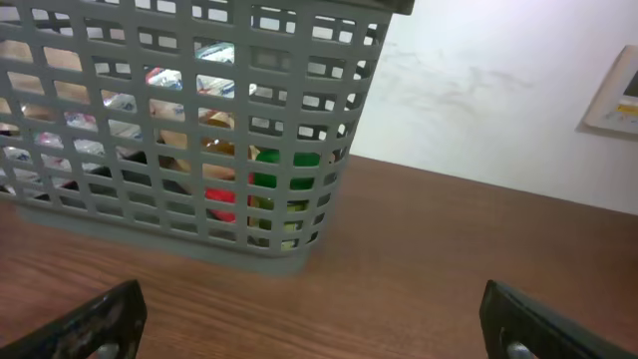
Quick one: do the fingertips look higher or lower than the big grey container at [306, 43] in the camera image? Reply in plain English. In the camera image, the fingertips appear lower than the big grey container at [306, 43].
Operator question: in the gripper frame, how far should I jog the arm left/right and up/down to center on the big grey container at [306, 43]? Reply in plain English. In the gripper frame, pointing the fingers straight at the big grey container at [306, 43] calls for a shift of 0.7 centimeters left and 6.4 centimeters up.
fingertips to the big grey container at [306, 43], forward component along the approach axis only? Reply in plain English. In the gripper's forward direction, the gap from the tips to the big grey container at [306, 43] measures 13.8 centimeters.
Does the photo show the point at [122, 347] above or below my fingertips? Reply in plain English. In the photo, the point at [122, 347] is below the fingertips.
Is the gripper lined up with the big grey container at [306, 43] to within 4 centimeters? nope
